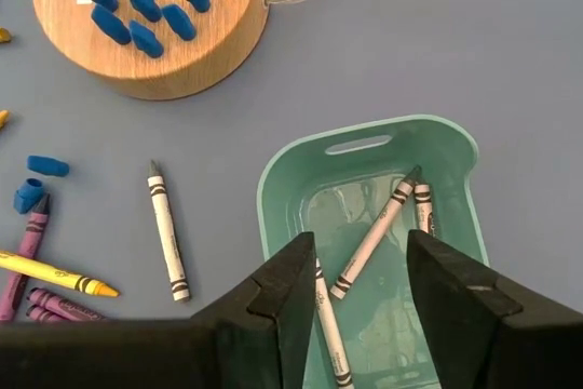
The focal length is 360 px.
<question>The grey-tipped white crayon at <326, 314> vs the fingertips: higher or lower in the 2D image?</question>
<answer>lower</answer>
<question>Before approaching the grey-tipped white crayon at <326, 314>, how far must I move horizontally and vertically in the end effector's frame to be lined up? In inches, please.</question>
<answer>left 0.4 in, then down 3.1 in</answer>
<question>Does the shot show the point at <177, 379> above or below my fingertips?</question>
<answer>below</answer>
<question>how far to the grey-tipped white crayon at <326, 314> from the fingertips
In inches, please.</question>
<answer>~4.2 in</answer>
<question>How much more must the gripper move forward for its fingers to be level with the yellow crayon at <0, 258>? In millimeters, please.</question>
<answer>~86 mm</answer>
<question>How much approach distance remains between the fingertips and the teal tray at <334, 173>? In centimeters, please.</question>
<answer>~10.8 cm</answer>
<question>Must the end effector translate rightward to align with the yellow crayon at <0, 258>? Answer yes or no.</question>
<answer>no</answer>
